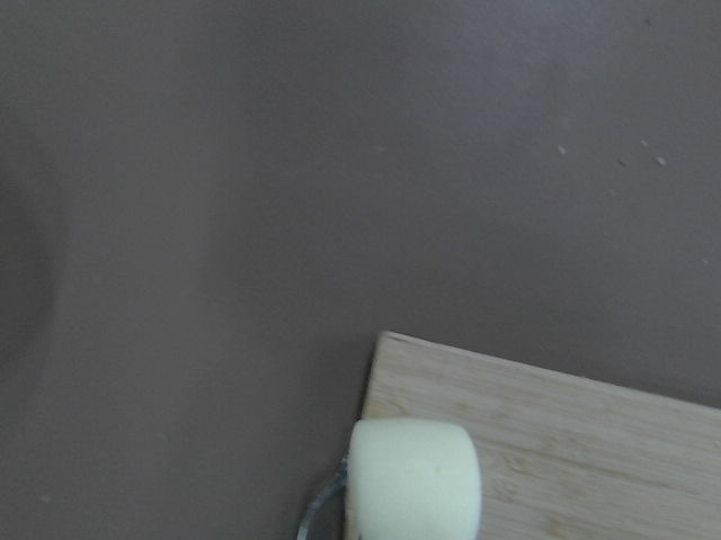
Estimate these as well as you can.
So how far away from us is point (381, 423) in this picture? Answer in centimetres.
about 16.3 centimetres
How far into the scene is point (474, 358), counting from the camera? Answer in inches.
about 10.4 inches
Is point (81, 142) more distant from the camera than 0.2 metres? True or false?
true
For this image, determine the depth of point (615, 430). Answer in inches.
about 10.2 inches
